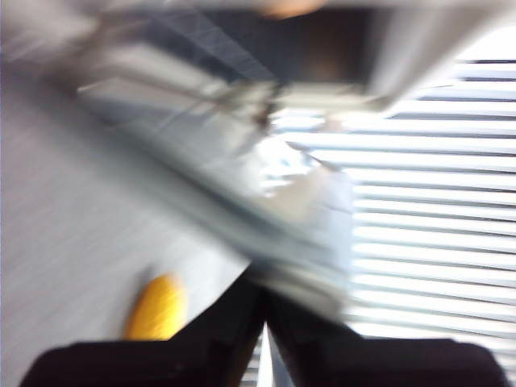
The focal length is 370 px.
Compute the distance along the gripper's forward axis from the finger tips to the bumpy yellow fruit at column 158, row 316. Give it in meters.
0.16 m
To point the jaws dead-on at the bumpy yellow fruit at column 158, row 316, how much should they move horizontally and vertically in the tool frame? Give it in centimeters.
Left: 9 cm; down: 14 cm
